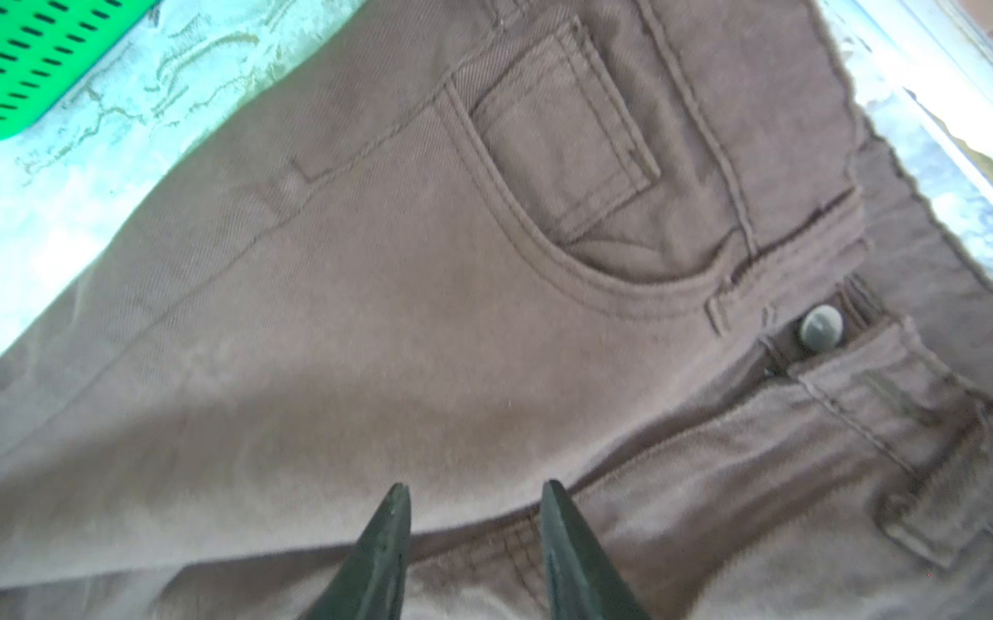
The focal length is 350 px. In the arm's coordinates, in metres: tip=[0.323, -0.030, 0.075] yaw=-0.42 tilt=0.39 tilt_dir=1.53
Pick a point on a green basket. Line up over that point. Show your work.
Green basket: at (63, 29)
Spot straight below the gripper: (487, 424)
Offset right in the picture: about -0.162 m
Offset up in the picture: about 0.145 m
Picture right, in the arm's axes = (cos(yaw), sin(yaw)) = (cos(-0.42), sin(-0.42)) = (0.913, -0.408)
Picture up, in the arm's axes = (-sin(yaw), cos(yaw)) = (0.408, 0.913)
Move = offset right * picture right + offset up * picture up = -0.162 * (0.913, -0.408) + 0.145 * (0.408, 0.913) = (-0.089, 0.198) m
Goal = tip + move = (0.323, -0.030) + (-0.089, 0.198) = (0.234, 0.168) m
Length of the move = sqrt((-0.089)^2 + 0.198^2) = 0.217 m
Lined up to begin with (within 0.02 m)? 0.217 >= 0.02, so no
